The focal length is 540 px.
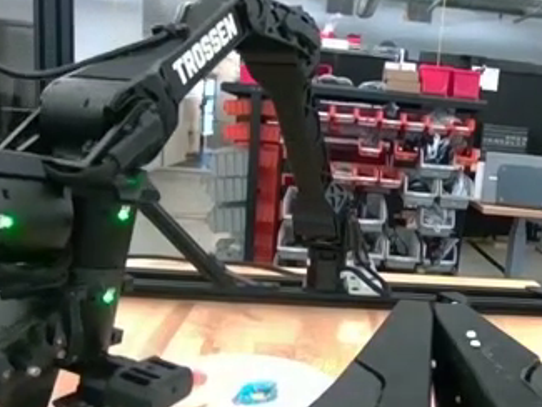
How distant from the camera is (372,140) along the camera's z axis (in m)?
2.273

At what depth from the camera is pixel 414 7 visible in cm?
479.4

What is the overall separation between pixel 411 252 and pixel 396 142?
0.473 meters

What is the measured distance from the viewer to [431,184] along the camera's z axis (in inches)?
87.74

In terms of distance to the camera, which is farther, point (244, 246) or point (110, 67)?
point (244, 246)

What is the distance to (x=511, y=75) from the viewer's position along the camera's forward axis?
4.210m

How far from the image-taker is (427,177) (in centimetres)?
222.2

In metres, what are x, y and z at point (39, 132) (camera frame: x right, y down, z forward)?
(-0.147, -0.046, 0.386)

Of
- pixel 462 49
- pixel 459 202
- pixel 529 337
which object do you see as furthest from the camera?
pixel 462 49

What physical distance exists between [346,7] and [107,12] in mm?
2115

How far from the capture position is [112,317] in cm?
40.2

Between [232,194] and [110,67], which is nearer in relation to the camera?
[110,67]

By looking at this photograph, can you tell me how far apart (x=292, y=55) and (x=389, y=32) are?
15.326 ft

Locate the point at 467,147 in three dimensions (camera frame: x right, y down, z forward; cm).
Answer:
(84.4, -24.3, 222.0)

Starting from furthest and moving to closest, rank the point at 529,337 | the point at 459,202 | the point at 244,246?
1. the point at 244,246
2. the point at 459,202
3. the point at 529,337

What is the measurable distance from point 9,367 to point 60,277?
0.190 ft

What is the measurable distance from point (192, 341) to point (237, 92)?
2.026 meters

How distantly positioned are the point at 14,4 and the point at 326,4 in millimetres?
2643

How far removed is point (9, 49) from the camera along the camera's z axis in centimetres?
507.8

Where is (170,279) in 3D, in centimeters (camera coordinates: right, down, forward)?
(-14.0, 11.0, 81.8)

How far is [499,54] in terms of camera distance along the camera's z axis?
4.695 m

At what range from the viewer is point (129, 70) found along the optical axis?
40.2cm

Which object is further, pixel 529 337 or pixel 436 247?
pixel 436 247
